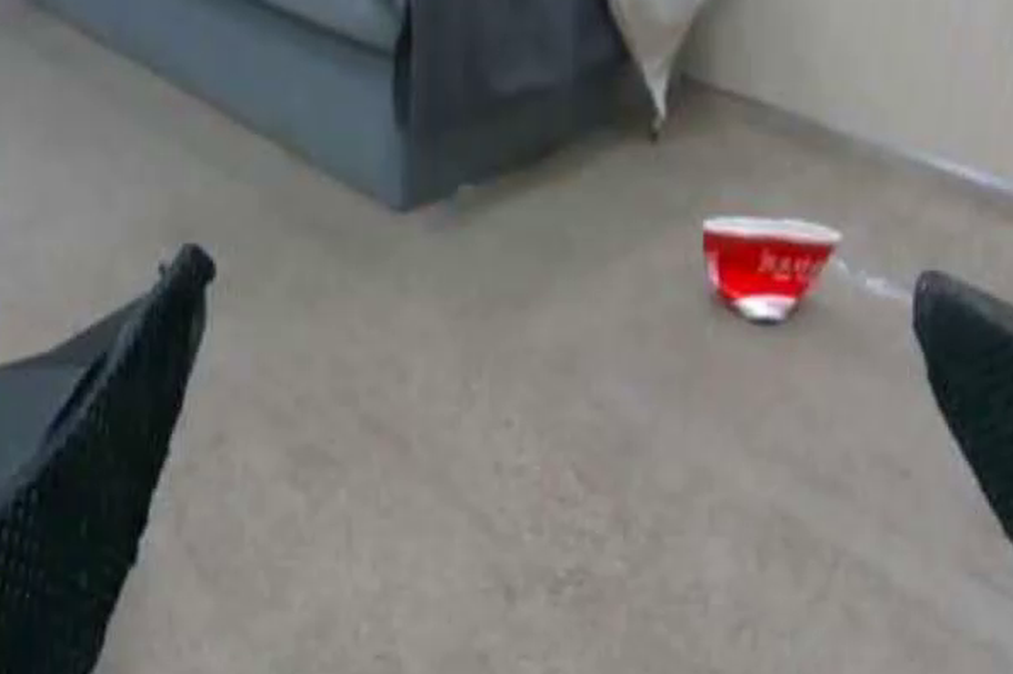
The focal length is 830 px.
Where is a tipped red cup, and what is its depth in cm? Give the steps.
Position in the image: (770, 262)
Edges: (707, 268), (821, 273)
Size in pixels = √((821 − 707)² + (273 − 268)²) = 114 px
Physical size ≈ 12.9 cm
Distance = focal length × physical size / size in pixels = 830 × 12.9 / 114 = 93.9 cm
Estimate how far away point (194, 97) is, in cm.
140.9
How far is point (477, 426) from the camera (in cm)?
79.7
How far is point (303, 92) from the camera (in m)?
1.191
